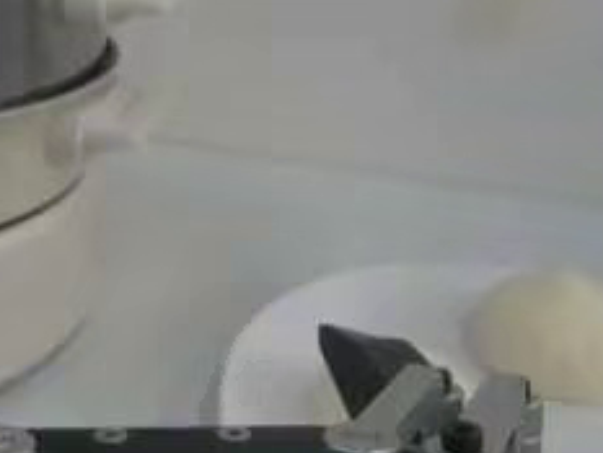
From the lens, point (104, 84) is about 39.0 cm away.
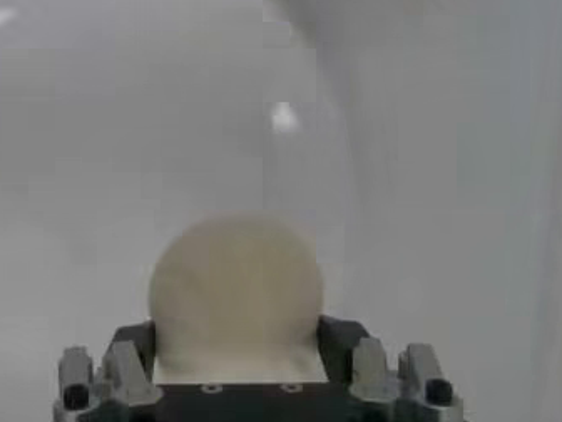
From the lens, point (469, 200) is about 42.8 cm away.
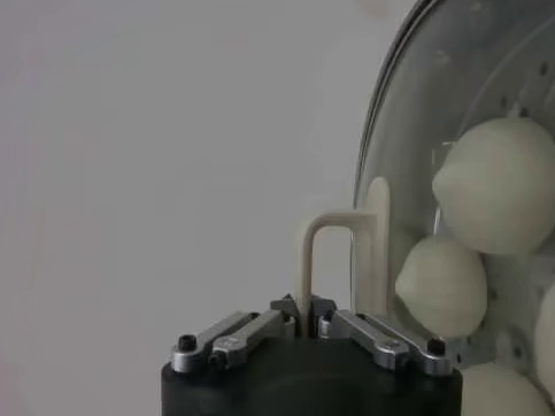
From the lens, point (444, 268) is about 24.9 cm away.
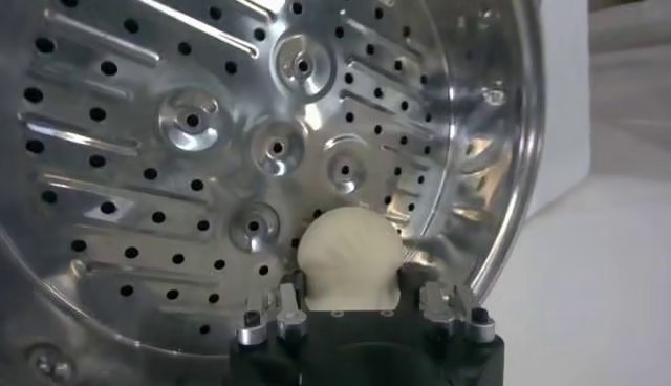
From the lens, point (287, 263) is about 24.2 cm away.
